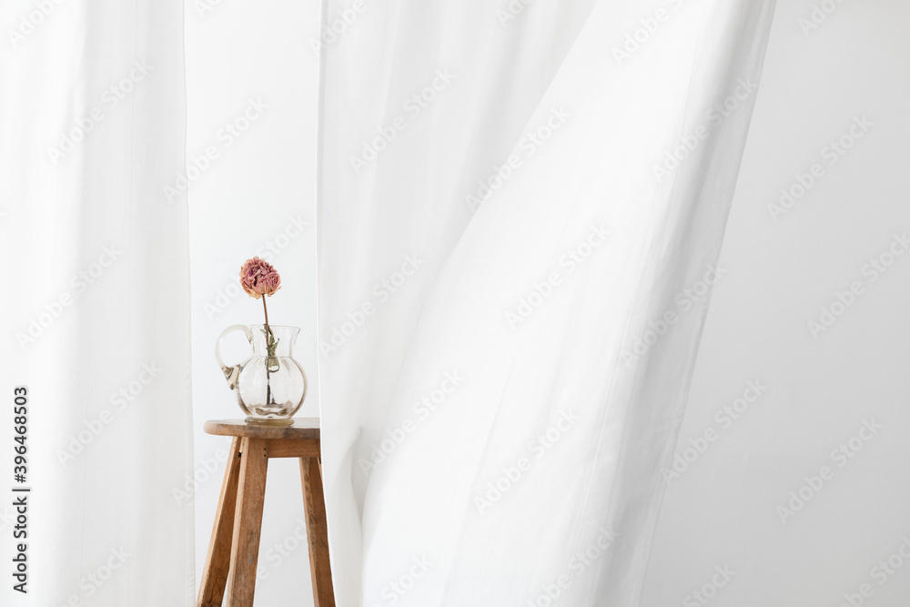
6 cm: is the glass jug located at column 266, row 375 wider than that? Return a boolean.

True

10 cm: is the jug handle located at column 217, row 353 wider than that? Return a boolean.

False

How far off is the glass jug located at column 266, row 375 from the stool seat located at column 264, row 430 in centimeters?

18 cm

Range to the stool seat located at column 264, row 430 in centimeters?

160 cm

